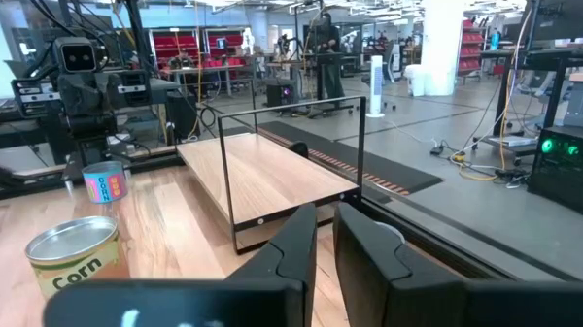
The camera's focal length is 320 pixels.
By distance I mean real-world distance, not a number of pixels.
Kindly provide the distance between the point at <348, 73> and the point at <400, 216>. Tell me briefly. -> I get 458 centimeters.
closer to camera: the point at <348, 73> or the point at <384, 120>? Tell me briefly. -> the point at <384, 120>
Let me check the distance from the point at <529, 211> to the point at <407, 221>. Tell me briefly. -> Around 205 centimeters.
What's the distance to the point at <511, 215> from the camera position? Tell me briefly. -> It's about 193 centimeters away.
How far away from the viewer does the point at <400, 216> sit? Tell me briefly. -> I'd say 46 centimeters.
Hey, which is nearer the camera, the point at <492, 99> or the point at <407, 221>? Tell me briefly. -> That would be the point at <407, 221>.
